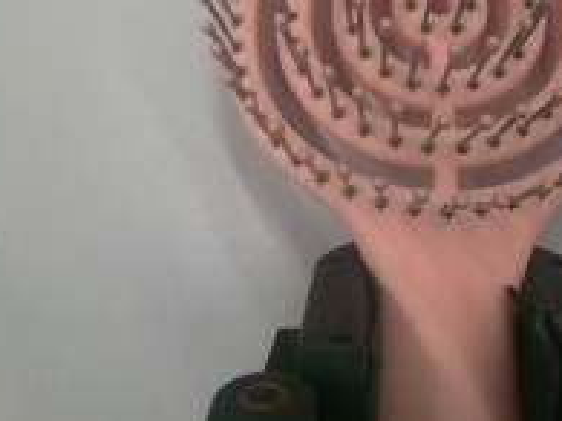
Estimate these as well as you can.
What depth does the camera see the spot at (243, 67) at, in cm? 9.2 centimeters
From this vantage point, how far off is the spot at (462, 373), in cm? 8.0 centimeters
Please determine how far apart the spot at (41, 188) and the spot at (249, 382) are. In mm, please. 69 millimeters
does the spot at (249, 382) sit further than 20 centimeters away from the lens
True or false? false
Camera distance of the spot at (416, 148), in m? 0.085 meters
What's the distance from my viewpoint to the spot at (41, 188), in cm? 12.2 centimeters
